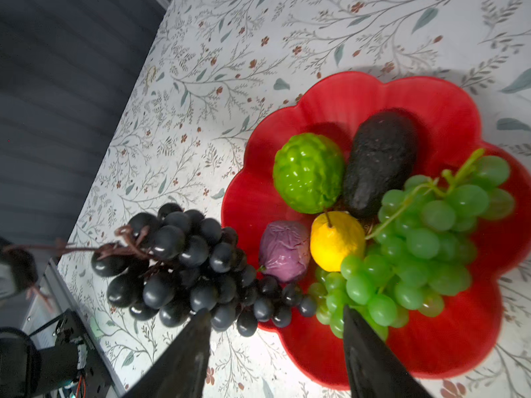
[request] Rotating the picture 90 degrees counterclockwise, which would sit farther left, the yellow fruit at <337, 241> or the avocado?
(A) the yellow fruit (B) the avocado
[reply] (B)
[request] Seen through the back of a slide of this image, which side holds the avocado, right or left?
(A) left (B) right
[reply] (A)
